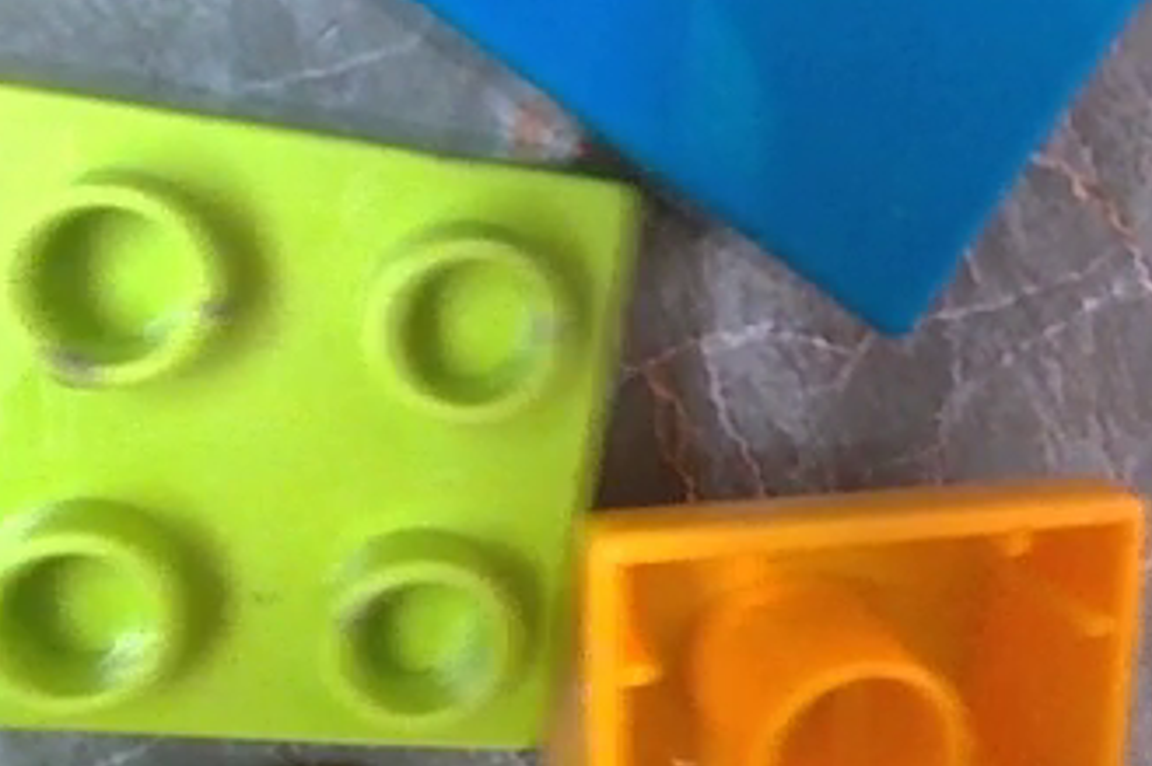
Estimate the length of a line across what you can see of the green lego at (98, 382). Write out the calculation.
Physical size: about 3.0 cm
Edge pixels: (83, 730), (111, 104)
Size in pixels = sqrt((111 - 83)^2 + (730 - 104)^2) = 627 px
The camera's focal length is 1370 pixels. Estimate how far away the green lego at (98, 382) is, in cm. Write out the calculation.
Depth = focal length * physical size / size in pixels = 1370 * 3.0 / 627 = 6.6 cm
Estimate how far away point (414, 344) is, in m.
0.068
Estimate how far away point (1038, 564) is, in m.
0.082
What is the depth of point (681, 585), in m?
0.076
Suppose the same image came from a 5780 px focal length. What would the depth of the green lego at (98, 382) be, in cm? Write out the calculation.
Depth = focal length * physical size / size in pixels = 5780 * 3.0 / 627 = 27.7 cm
